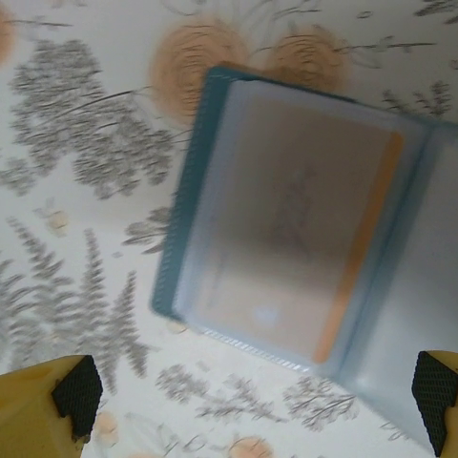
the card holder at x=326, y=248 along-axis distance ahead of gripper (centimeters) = 5
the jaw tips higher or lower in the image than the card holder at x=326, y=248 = lower
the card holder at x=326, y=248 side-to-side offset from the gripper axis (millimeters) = right 25
